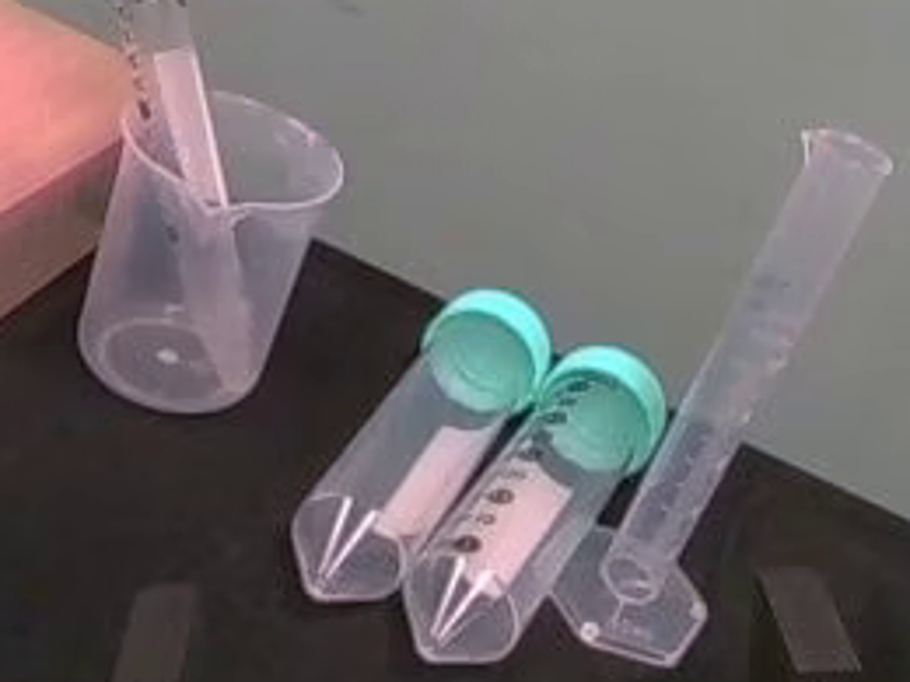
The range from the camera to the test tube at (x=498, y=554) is 31 cm.
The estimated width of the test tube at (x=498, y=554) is 3 cm.
